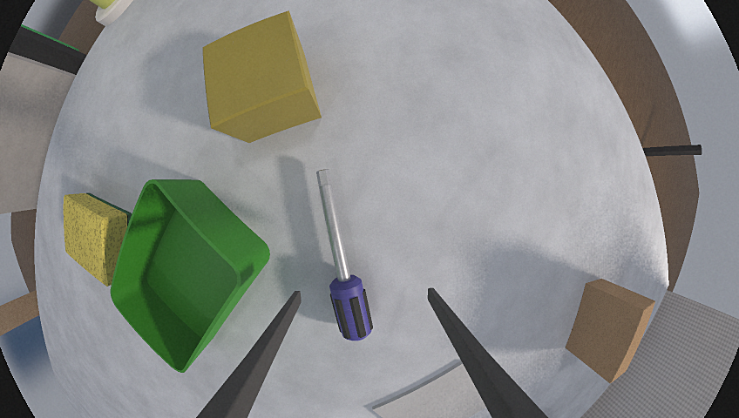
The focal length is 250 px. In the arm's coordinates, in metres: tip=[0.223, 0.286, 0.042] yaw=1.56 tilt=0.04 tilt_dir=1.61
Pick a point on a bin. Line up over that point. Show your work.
Bin: at (183, 267)
Spot straight below the gripper: (361, 267)
Offset right in the image: about -0.150 m
Offset up in the image: about -0.004 m
Image right, in the arm's axes = (cos(yaw), sin(yaw)) = (cos(1.56), sin(1.56)) = (0.011, 1.000)
Image up, in the arm's axes = (-sin(yaw), cos(yaw)) = (-1.000, 0.011)
Move = offset right * image right + offset up * image up = -0.150 * (0.011, 1.000) + (-0.004) * (-1.000, 0.011) = (0.002, -0.150) m
New position = tip + move = (0.223, 0.286) + (0.002, -0.150) = (0.225, 0.136) m
Length of the move = sqrt(0.002^2 + (-0.150)^2) = 0.150 m
Already lined up (within 0.02 m)? 0.150 >= 0.02, so no
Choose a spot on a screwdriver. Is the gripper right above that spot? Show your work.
Screwdriver: at (345, 284)
Spot straight below the gripper: (361, 267)
Offset right in the image: about -0.010 m
Offset up in the image: about -0.004 m
Image right, in the arm's axes = (cos(yaw), sin(yaw)) = (cos(1.56), sin(1.56)) = (0.011, 1.000)
Image up, in the arm's axes = (-sin(yaw), cos(yaw)) = (-1.000, 0.011)
Move = offset right * image right + offset up * image up = -0.010 * (0.011, 1.000) + (-0.004) * (-1.000, 0.011) = (0.004, -0.010) m
New position = tip + move = (0.223, 0.286) + (0.004, -0.010) = (0.227, 0.276) m
Length of the move = sqrt(0.004^2 + (-0.010)^2) = 0.011 m
Lined up (within 0.02 m)? 0.011 < 0.02, so yes
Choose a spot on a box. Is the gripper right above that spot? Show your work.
Box: at (606, 325)
Spot straight below the gripper: (361, 267)
Offset right in the image: about 0.251 m
Offset up in the image: about -0.081 m
Image right, in the arm's axes = (cos(yaw), sin(yaw)) = (cos(1.56), sin(1.56)) = (0.011, 1.000)
Image up, in the arm's axes = (-sin(yaw), cos(yaw)) = (-1.000, 0.011)
Move = offset right * image right + offset up * image up = 0.251 * (0.011, 1.000) + (-0.081) * (-1.000, 0.011) = (0.084, 0.250) m
New position = tip + move = (0.223, 0.286) + (0.084, 0.250) = (0.307, 0.536) m
Length of the move = sqrt(0.084^2 + 0.250^2) = 0.264 m
Lined up (within 0.02 m)? 0.264 >= 0.02, so no
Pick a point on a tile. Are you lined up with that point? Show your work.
Tile: at (437, 398)
Spot straight below the gripper: (361, 267)
Offset right in the image: about 0.071 m
Offset up in the image: about -0.149 m
Image right, in the arm's axes = (cos(yaw), sin(yaw)) = (cos(1.56), sin(1.56)) = (0.011, 1.000)
Image up, in the arm's axes = (-sin(yaw), cos(yaw)) = (-1.000, 0.011)
Move = offset right * image right + offset up * image up = 0.071 * (0.011, 1.000) + (-0.149) * (-1.000, 0.011) = (0.150, 0.069) m
New position = tip + move = (0.223, 0.286) + (0.150, 0.069) = (0.373, 0.355) m
Length of the move = sqrt(0.150^2 + 0.069^2) = 0.165 m
Lined up (within 0.02 m)? 0.165 >= 0.02, so no
